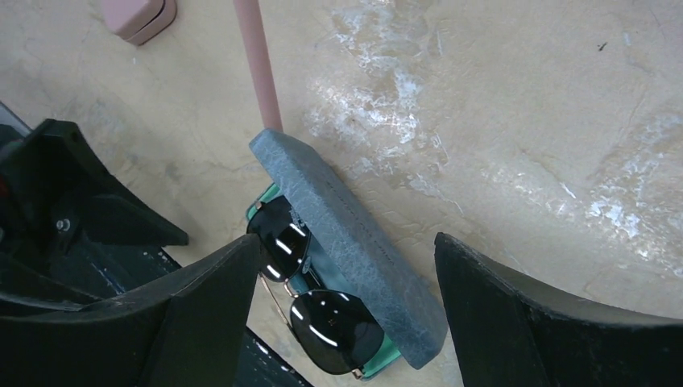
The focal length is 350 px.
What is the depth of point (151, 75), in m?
0.36
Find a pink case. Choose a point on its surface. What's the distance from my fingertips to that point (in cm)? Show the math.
Where the fingertips would meet: pixel (343, 260), depth ~ 14.8 cm
Pink case: pixel (136, 18), depth ~ 33.3 cm
Forward = object depth - fingertip depth = 33.3 - 14.8 = 18.5 cm
Right of the fingertips ~ -20.2 cm
Down from the fingertips ~ -20.0 cm
Distance = sqrt(forward**2 + right**2 + down**2) = sqrt(18.5**2 + (-20.2)**2 + (-20.0)**2) = 33.9 cm
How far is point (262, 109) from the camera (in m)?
0.23
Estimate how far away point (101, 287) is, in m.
0.36
